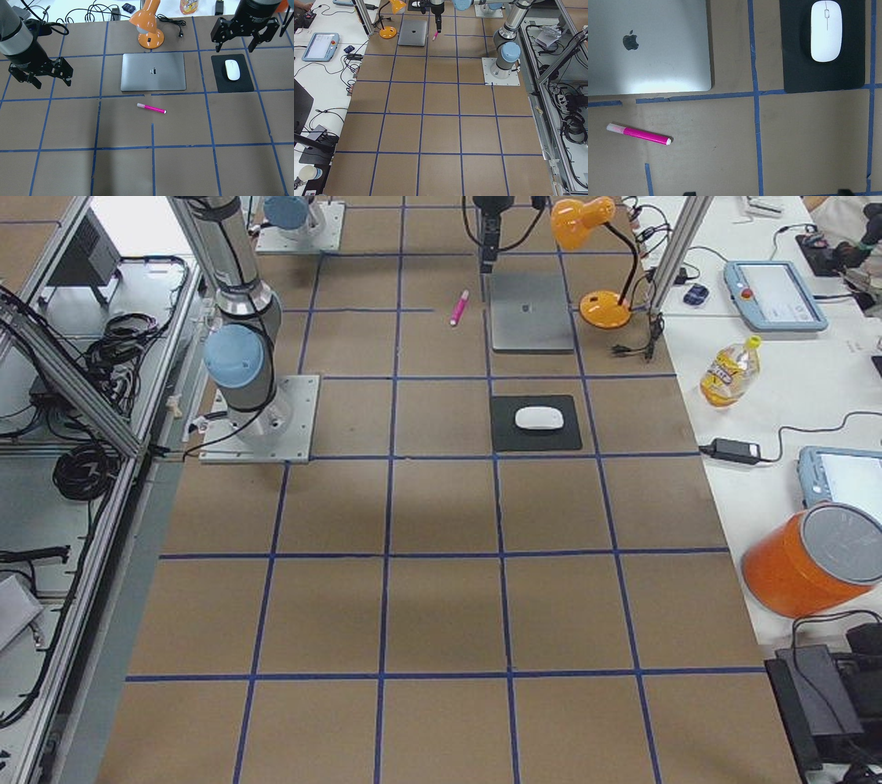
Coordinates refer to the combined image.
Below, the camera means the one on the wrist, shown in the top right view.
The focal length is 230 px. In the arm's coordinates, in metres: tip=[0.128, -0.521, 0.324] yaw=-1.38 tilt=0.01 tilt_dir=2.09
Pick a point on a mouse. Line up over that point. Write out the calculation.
Mouse: pixel (826, 30)
Where the gripper would land: (755, 121)
Offset right in the image ≈ 0.136 m
Offset up in the image ≈ 0.174 m
Image right, in the arm's axes = (cos(yaw), sin(yaw)) = (cos(-1.38), sin(-1.38)) = (0.190, -0.982)
Image up, in the arm's axes = (-sin(yaw), cos(yaw)) = (0.982, 0.190)
Move = offset right × image right + offset up × image up = 0.136 × (0.190, -0.982) + 0.174 × (0.982, 0.190) = (0.197, -0.100) m
Target = tip + move = (0.128, -0.521) + (0.197, -0.100) = (0.325, -0.621) m
Distance to move = √(0.197² + (-0.100)²) = 0.221 m
Lined up before the move (within 0.02 m)? 0.221 ≥ 0.02, so no
